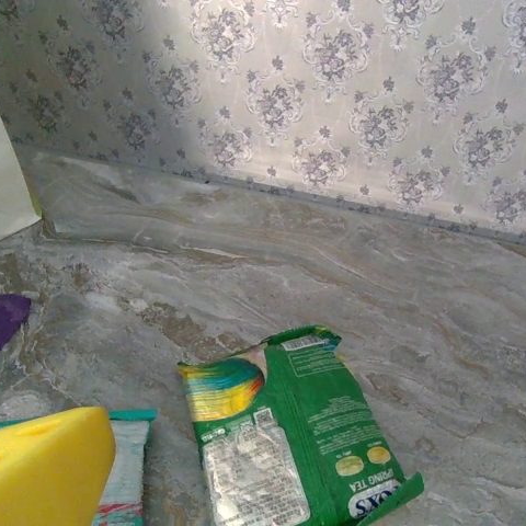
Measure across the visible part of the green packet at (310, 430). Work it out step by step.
True size ≈ 11.9 cm
Opposite edges: (201, 457), (372, 416)
Size in the image = √((372 - 201)² + (457 - 416)²) = 176 px
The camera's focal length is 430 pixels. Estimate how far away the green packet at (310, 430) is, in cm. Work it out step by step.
Distance = focal length × true size / size in the image = 430 × 11.9 / 176 = 29.1 cm
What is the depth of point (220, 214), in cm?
47.9
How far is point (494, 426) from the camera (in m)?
0.336
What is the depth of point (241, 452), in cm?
27.7
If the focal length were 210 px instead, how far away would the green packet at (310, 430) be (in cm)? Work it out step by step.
Distance = focal length × true size / size in the image = 210 × 11.9 / 176 = 14.2 cm
